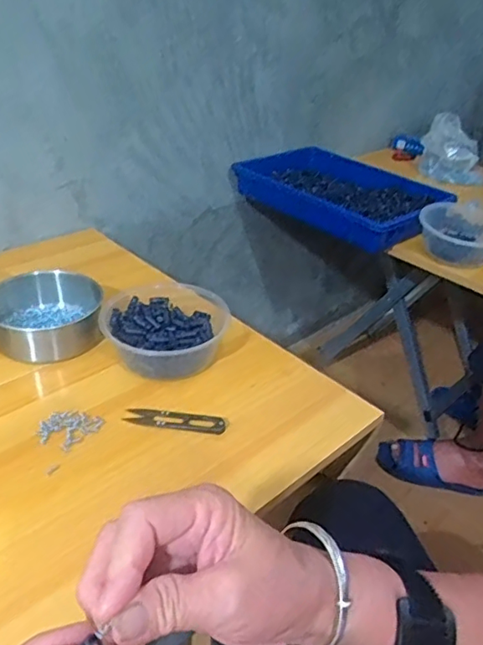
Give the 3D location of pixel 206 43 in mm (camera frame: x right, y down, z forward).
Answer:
(-54, -430, 861)

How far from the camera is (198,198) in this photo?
99.4 centimetres

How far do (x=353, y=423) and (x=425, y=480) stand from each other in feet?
1.930

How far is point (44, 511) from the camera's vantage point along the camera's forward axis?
17.94 inches

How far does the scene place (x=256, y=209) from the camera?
3.515 feet

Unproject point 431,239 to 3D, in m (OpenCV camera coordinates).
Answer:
(0.283, -0.123, 0.826)

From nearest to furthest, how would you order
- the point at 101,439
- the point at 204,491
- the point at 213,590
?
the point at 213,590, the point at 204,491, the point at 101,439

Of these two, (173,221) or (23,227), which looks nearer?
(23,227)

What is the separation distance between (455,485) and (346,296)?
0.499 meters

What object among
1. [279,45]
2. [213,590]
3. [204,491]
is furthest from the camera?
[279,45]

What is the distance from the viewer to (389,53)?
3.420ft

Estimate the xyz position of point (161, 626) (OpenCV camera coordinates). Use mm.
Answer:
(-32, 123, 224)

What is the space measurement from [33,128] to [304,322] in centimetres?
78.4

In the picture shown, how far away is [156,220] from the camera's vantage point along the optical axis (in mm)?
963

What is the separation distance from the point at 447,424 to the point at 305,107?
2.297 feet

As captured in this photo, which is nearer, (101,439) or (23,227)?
(101,439)

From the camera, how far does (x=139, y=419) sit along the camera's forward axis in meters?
0.542

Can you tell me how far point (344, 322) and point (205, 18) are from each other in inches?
30.19

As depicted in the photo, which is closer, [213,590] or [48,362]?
[213,590]

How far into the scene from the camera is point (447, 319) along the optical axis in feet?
4.030

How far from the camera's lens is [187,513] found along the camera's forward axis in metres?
0.238

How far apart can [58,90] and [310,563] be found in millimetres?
719

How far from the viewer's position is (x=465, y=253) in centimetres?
79.3
